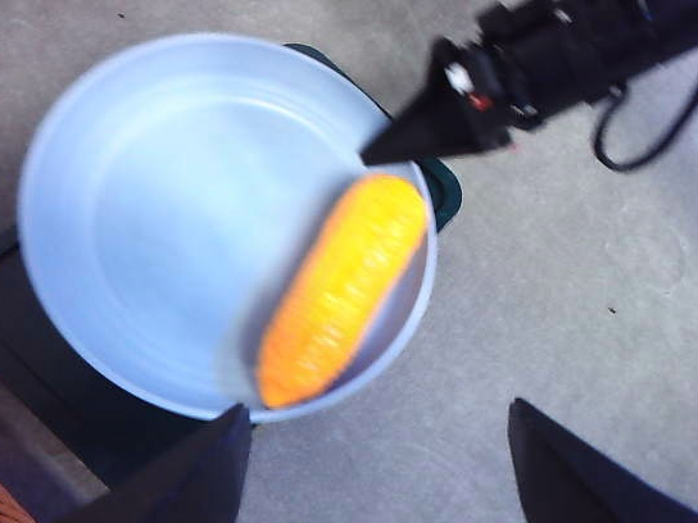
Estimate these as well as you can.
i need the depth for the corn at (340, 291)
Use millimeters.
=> 274 mm
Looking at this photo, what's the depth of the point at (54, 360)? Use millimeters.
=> 302 mm
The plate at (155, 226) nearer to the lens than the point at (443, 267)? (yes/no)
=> Yes
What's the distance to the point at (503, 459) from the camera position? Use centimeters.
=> 33.4 cm
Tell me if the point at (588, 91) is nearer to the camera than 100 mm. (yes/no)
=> No
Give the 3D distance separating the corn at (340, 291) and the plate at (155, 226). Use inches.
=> 4.0 in
